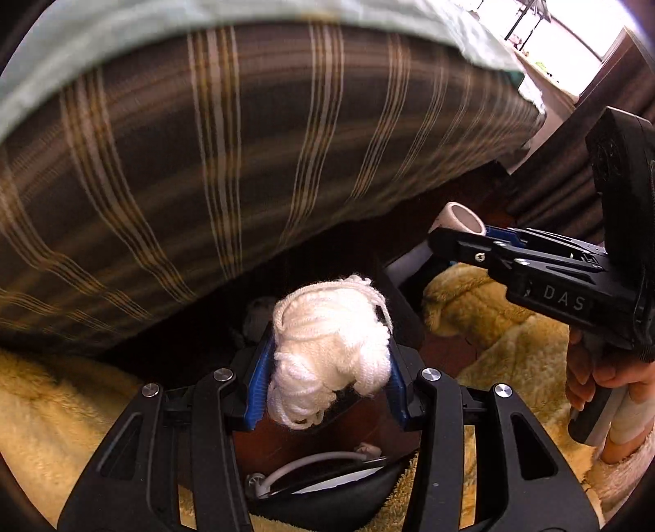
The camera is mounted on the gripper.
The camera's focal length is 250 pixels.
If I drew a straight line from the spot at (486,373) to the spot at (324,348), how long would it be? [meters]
0.244
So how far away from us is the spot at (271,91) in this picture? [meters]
0.066
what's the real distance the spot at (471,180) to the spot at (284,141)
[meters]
1.125
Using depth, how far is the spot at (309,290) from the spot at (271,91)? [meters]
0.080
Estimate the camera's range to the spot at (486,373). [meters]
0.223
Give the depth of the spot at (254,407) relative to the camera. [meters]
0.069
